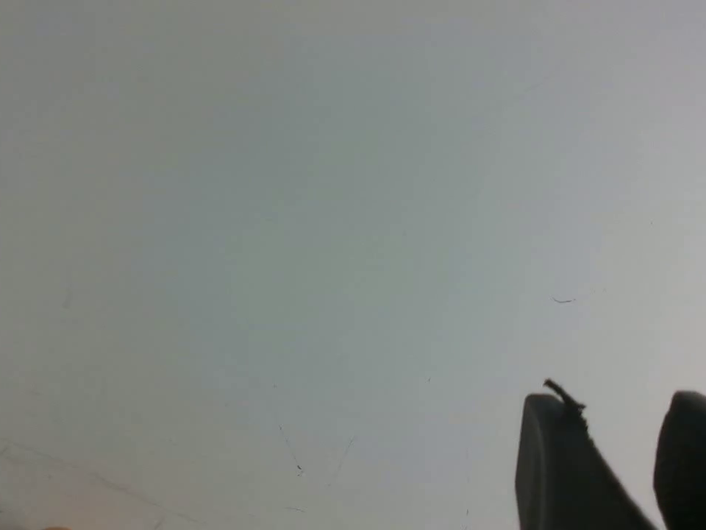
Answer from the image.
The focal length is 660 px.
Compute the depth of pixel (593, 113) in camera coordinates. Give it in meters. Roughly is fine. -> 0.48 m.
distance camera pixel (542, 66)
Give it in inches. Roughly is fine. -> 19 in.
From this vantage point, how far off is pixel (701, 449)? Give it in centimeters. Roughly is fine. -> 10 cm.
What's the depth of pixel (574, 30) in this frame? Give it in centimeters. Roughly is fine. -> 47 cm.
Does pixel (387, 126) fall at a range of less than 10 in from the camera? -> No.
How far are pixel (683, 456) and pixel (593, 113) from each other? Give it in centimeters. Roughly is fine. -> 42 cm.
